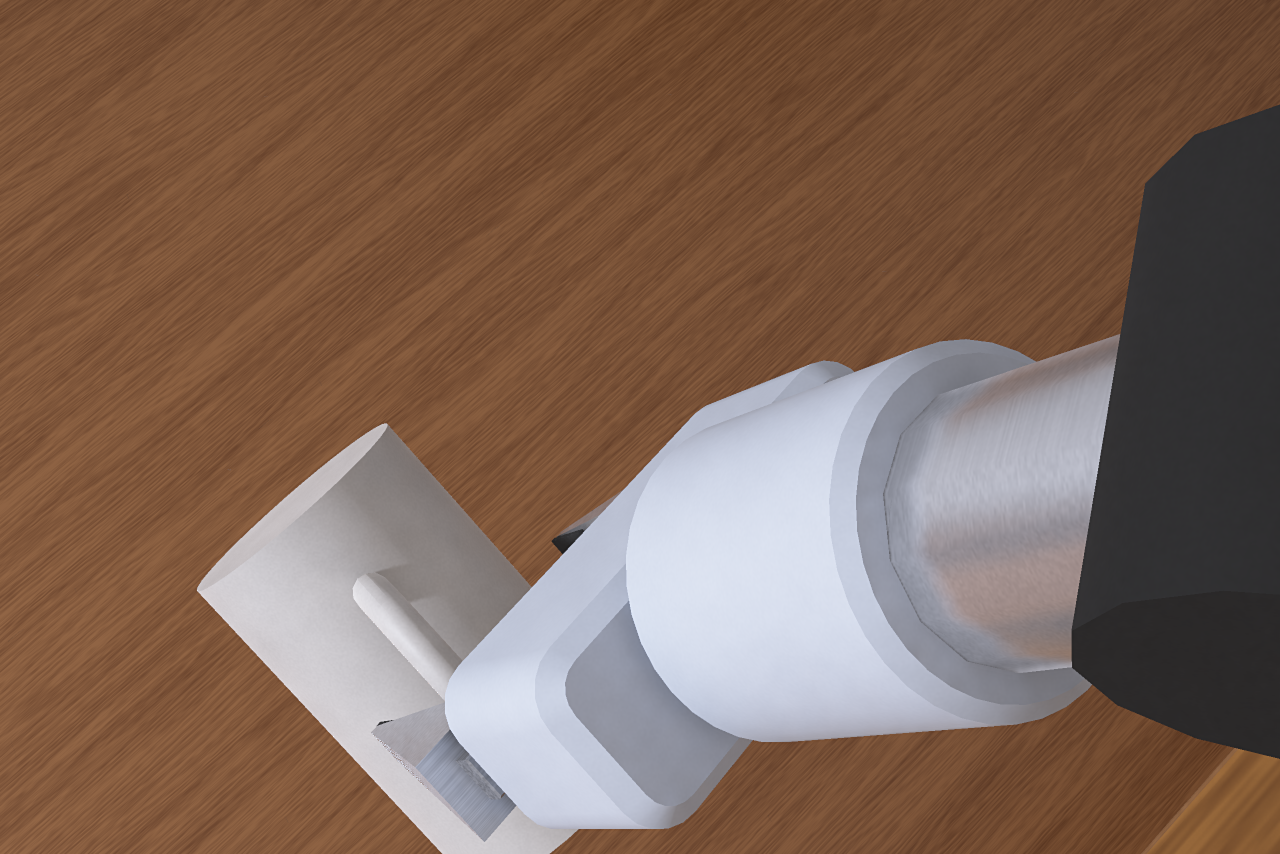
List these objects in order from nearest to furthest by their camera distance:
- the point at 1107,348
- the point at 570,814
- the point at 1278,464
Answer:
the point at 1278,464
the point at 1107,348
the point at 570,814

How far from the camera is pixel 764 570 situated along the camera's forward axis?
302 mm

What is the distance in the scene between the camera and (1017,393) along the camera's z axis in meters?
0.268

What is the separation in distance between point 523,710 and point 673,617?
0.120 feet

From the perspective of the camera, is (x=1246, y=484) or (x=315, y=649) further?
(x=315, y=649)

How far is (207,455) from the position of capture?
152.8cm

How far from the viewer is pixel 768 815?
1.402 meters

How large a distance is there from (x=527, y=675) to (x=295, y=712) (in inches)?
44.82

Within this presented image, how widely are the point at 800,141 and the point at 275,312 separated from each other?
497 millimetres

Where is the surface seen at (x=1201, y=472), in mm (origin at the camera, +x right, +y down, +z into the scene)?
(66, 5, 214)

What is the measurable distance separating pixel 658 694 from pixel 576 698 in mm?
18

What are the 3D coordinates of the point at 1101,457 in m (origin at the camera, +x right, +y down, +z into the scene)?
(0.060, 0.004, 0.236)

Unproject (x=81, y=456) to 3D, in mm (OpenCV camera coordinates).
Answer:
(-472, 25, 1529)

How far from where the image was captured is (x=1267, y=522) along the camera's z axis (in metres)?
0.205

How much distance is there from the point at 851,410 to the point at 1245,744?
80mm

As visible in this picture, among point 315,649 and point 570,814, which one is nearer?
point 570,814

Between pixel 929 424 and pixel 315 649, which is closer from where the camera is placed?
pixel 929 424

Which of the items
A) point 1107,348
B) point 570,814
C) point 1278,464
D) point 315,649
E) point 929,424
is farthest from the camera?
point 315,649

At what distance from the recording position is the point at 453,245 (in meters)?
1.609

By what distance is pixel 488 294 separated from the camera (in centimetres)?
158.9

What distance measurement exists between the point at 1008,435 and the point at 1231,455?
5.5 centimetres

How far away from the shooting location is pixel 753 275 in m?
1.595

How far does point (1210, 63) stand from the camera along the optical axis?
168.3 centimetres
